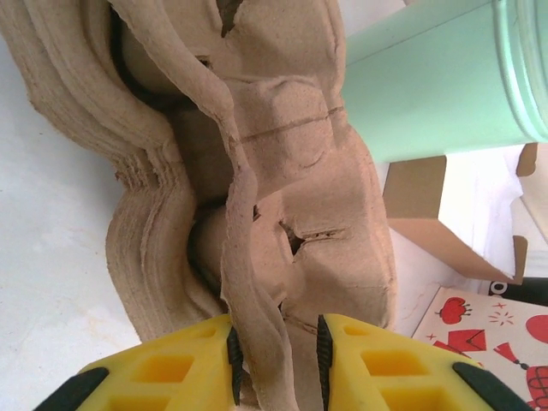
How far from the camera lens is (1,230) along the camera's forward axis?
0.486 feet

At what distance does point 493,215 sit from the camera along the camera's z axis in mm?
375

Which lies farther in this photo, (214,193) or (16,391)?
(16,391)

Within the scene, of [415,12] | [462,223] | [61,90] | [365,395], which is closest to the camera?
[365,395]

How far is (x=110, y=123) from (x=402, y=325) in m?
0.33

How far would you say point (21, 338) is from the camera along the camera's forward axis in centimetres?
15.1

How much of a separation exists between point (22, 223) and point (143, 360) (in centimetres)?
12.6

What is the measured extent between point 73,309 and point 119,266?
7.2 centimetres

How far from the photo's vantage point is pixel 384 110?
0.21 metres

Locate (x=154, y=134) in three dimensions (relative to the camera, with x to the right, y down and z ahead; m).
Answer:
(-0.036, -0.022, 0.102)

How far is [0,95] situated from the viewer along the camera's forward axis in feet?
0.49

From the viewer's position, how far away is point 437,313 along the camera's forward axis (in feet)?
1.16

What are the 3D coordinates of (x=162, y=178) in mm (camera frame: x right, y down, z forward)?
(-36, -9, 109)

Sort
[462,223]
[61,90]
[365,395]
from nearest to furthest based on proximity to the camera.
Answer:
1. [365,395]
2. [61,90]
3. [462,223]

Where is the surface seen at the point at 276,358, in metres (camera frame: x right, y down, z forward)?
(0.000, 0.038, 0.083)

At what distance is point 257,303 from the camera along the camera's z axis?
0.264 feet

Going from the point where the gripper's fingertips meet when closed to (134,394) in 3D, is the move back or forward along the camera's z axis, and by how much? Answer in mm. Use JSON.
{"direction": "back", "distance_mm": 35}

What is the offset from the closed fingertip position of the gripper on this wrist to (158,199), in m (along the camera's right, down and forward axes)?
(-0.039, -0.037, 0.014)

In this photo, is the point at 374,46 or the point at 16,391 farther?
the point at 374,46

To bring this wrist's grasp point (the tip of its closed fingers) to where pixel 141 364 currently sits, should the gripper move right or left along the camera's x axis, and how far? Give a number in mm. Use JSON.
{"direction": "left", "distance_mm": 27}

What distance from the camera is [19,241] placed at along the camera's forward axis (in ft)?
0.50

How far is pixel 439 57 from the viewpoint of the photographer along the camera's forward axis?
0.583ft

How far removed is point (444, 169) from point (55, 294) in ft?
0.95

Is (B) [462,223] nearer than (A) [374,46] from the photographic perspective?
No

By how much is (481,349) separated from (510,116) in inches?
8.72

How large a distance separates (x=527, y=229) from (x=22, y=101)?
2.324 ft

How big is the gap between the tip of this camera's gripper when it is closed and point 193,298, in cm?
3.0
